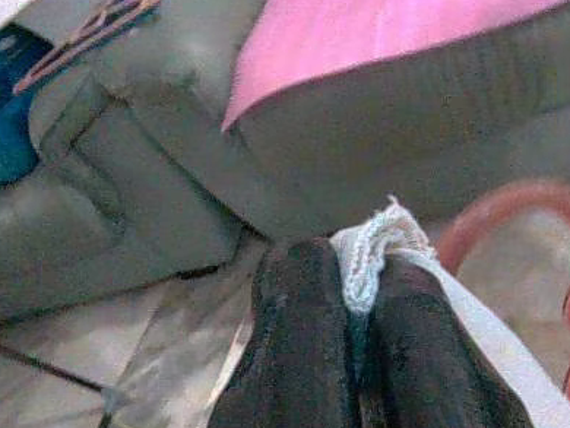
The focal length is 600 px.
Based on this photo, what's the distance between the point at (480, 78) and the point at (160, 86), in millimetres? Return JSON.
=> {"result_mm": 494}
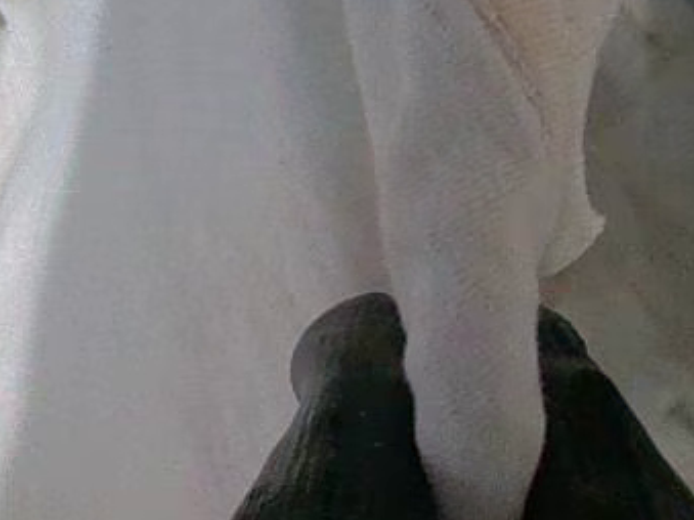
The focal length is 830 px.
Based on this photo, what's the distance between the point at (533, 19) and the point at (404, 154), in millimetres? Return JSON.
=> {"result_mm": 16}
